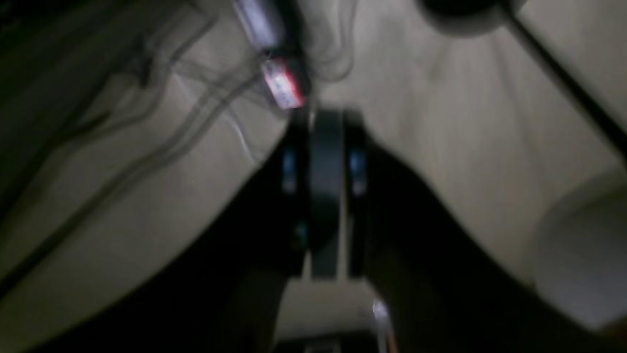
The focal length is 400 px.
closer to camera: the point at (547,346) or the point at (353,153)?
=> the point at (547,346)
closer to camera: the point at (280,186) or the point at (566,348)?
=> the point at (566,348)
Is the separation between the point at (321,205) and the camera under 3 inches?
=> no
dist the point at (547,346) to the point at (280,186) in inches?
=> approx. 2.0 inches
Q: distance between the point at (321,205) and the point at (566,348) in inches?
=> approx. 2.1 inches
